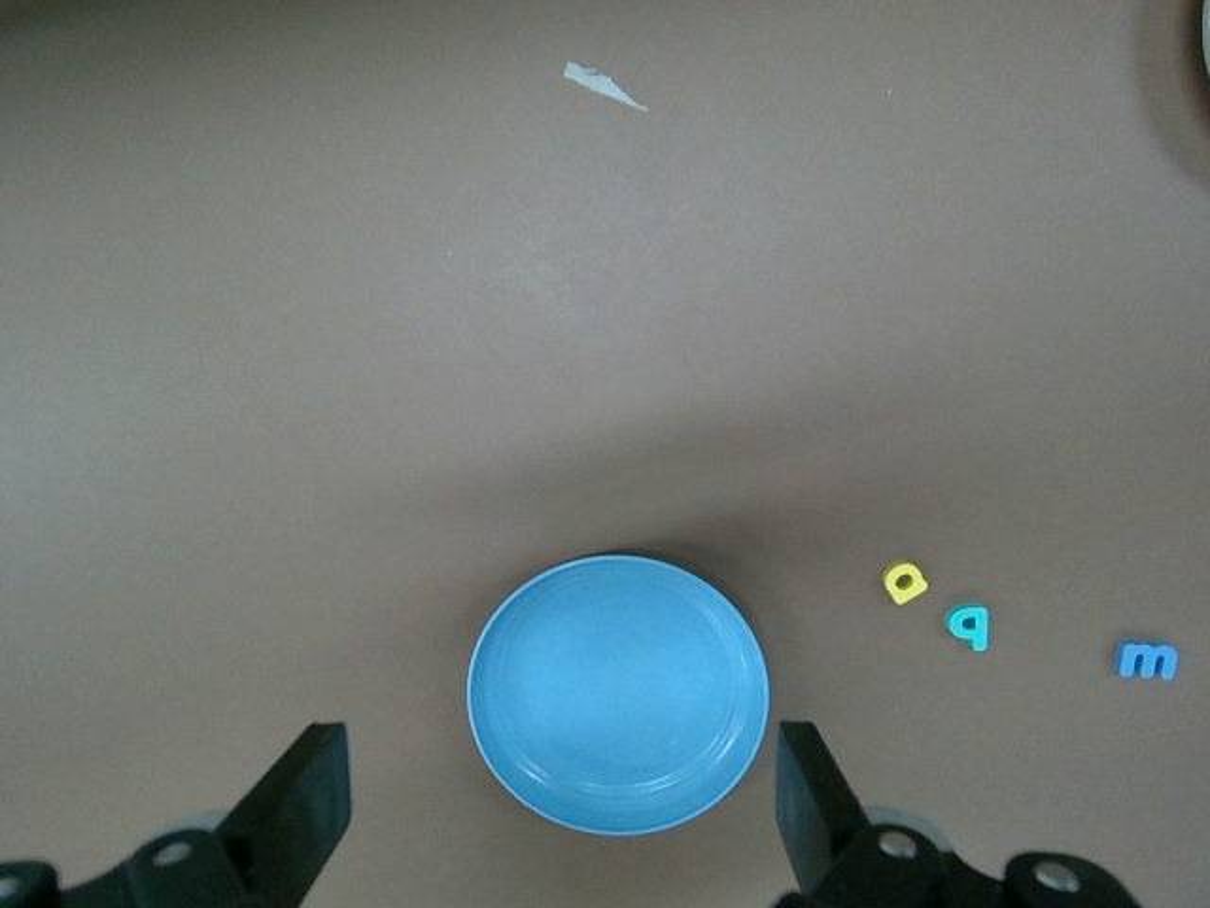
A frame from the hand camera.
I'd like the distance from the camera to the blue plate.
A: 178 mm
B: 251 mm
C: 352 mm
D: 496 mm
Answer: D: 496 mm
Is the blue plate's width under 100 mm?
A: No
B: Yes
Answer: A: No
